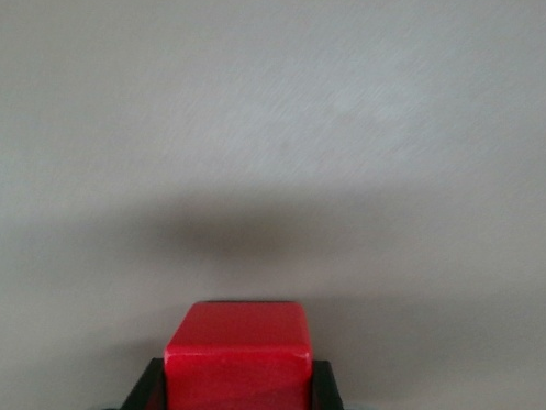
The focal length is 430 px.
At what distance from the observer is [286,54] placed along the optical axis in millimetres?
175

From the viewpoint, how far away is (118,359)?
193 mm

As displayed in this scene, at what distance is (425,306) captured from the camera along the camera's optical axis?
7.39 inches

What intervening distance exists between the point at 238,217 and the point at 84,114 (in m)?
0.078

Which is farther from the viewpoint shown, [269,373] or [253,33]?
[253,33]

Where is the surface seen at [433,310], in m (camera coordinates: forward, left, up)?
(0.188, -0.071, -0.047)

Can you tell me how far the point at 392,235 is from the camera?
18.4cm

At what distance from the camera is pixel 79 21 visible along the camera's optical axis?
0.578 feet

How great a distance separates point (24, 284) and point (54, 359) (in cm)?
3.8

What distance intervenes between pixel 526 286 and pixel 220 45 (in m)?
0.167

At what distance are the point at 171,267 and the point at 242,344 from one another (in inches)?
2.30

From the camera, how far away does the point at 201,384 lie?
0.458 feet

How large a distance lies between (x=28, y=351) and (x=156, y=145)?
0.114m

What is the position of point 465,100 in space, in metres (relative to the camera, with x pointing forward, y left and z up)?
(0.177, -0.079, 0.043)

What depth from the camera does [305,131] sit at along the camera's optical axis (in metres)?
0.179

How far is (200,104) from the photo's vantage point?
0.583ft

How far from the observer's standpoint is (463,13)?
173 millimetres

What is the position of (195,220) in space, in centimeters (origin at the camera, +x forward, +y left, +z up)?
(18.3, 3.4, -0.7)

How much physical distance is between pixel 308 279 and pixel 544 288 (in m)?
0.104
